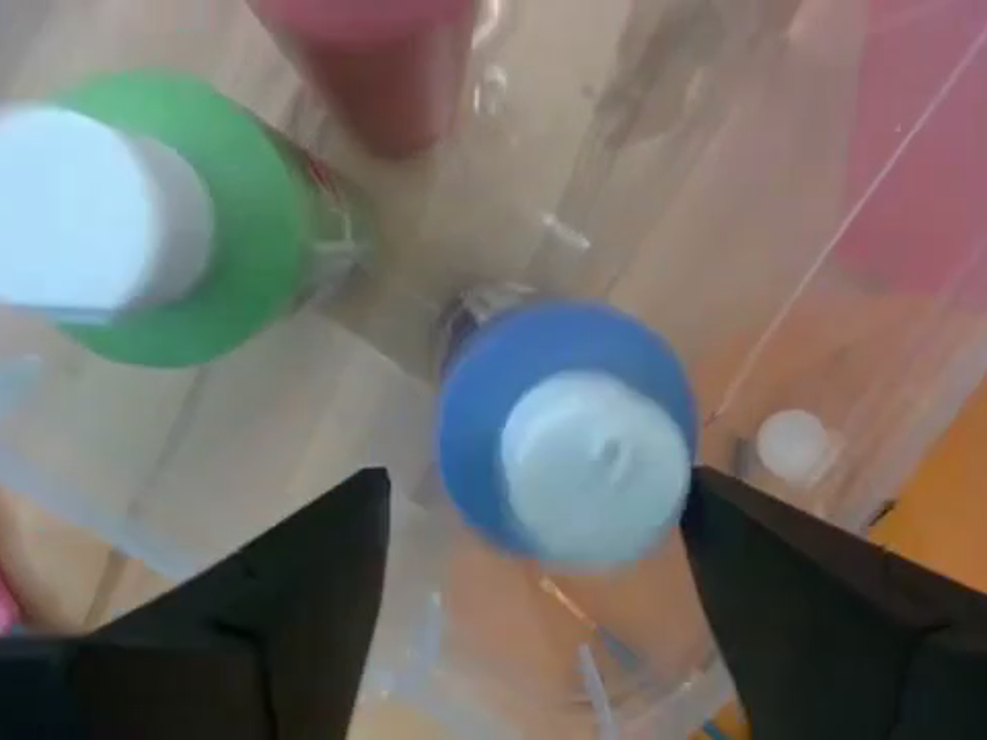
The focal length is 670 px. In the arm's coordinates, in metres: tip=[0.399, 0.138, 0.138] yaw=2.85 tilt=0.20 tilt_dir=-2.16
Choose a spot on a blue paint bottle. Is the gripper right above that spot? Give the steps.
Blue paint bottle: at (566, 453)
Spot straight below the gripper: (539, 492)
Error right in the picture ≈ 0.002 m
Error up in the picture ≈ 0.010 m
Picture right, in the arm's axes = (cos(yaw), sin(yaw)) = (cos(2.85), sin(2.85)) = (-0.958, 0.287)
Picture up, in the arm's axes = (-sin(yaw), cos(yaw)) = (-0.287, -0.958)
Move = error right * picture right + error up * picture up = 0.002 * (-0.958, 0.287) + 0.010 * (-0.287, -0.958) = (-0.005, -0.009) m
New position = tip + move = (0.399, 0.138) + (-0.005, -0.009) = (0.394, 0.129) m
Length of the move = sqrt((-0.005)^2 + (-0.009)^2) = 0.010 m
Lined up (within 0.02 m)? 0.010 < 0.02, so yes
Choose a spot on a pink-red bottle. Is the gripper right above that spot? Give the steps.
Pink-red bottle: at (371, 60)
Spot straight below the gripper: (539, 492)
Error right in the picture ≈ -0.027 m
Error up in the picture ≈ 0.072 m
Picture right, in the arm's axes = (cos(yaw), sin(yaw)) = (cos(2.85), sin(2.85)) = (-0.958, 0.287)
Picture up, in the arm's axes = (-sin(yaw), cos(yaw)) = (-0.287, -0.958)
Move = error right * picture right + error up * picture up = -0.027 * (-0.958, 0.287) + 0.072 * (-0.287, -0.958) = (0.005, -0.077) m
New position = tip + move = (0.399, 0.138) + (0.005, -0.077) = (0.404, 0.061) m
Length of the move = sqrt(0.005^2 + (-0.077)^2) = 0.077 m
Lined up (within 0.02 m)? 0.077 >= 0.02, so no
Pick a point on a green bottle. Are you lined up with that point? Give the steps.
Green bottle: at (126, 216)
Spot straight below the gripper: (539, 492)
Error right in the picture ≈ -0.053 m
Error up in the picture ≈ 0.042 m
Picture right, in the arm's axes = (cos(yaw), sin(yaw)) = (cos(2.85), sin(2.85)) = (-0.958, 0.287)
Picture up, in the arm's axes = (-sin(yaw), cos(yaw)) = (-0.287, -0.958)
Move = error right * picture right + error up * picture up = -0.053 * (-0.958, 0.287) + 0.042 * (-0.287, -0.958) = (0.039, -0.055) m
New position = tip + move = (0.399, 0.138) + (0.039, -0.055) = (0.438, 0.083) m
Length of the move = sqrt(0.039^2 + (-0.055)^2) = 0.067 m
Lined up (within 0.02 m)? 0.067 >= 0.02, so no
